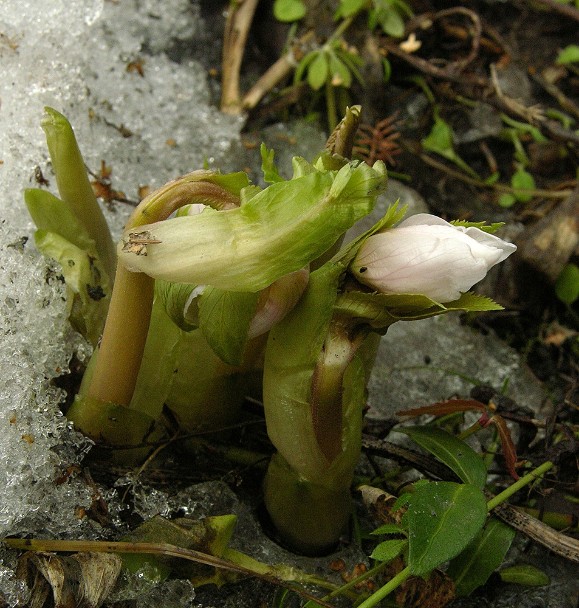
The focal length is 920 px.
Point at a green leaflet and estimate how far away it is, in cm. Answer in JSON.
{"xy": [259, 231], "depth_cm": 13.6}
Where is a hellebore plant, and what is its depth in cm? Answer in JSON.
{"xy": [274, 307], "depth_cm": 14.5}
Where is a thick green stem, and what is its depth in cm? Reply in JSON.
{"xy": [140, 296], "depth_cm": 15.0}
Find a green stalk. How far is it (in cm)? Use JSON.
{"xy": [78, 185], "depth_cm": 16.7}
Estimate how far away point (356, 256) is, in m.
0.143
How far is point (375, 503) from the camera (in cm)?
16.0
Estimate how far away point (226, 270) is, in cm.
13.6
